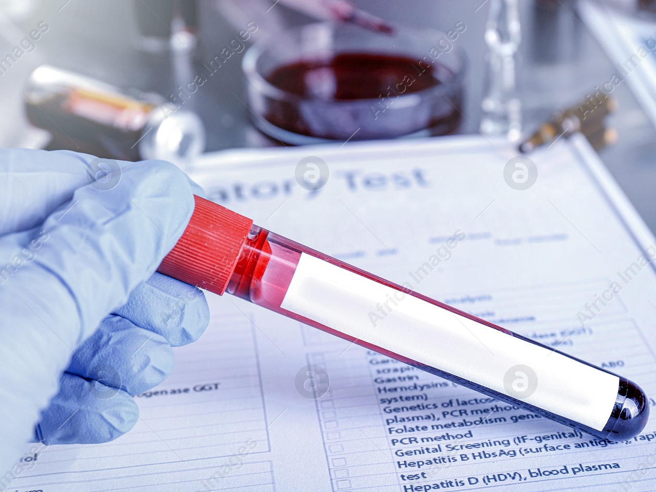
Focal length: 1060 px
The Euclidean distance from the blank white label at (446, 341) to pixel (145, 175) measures 7.6 centimetres.
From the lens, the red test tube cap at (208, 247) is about 23.4 centimetres away.
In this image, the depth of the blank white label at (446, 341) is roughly 23.5 centimetres.
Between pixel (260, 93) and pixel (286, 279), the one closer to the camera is pixel (286, 279).
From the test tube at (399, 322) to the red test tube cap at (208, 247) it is 4.6 centimetres.
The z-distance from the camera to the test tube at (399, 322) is 23.5 centimetres.
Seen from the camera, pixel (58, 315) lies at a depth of 22.0 centimetres.
